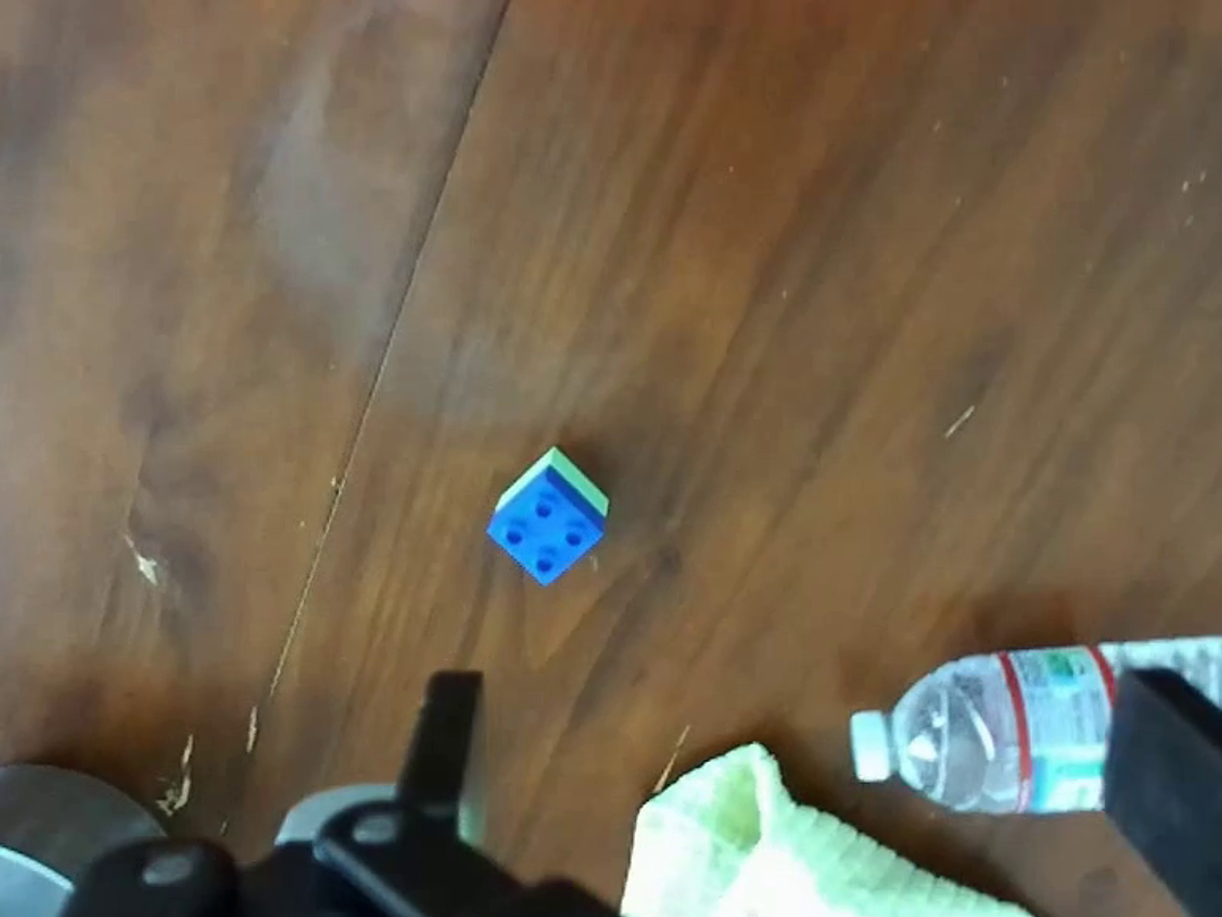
Prompt: Could a parallel gripper set to 3.3cm close around the block?
Response: No.

Prompt: Can you estimate how far the bottle at (1056, 724) is from the block at (550, 525)? Round it.
Response: 21cm.

Prompt: Quick one: depth of the bottle? Round it.
Response: 44cm.

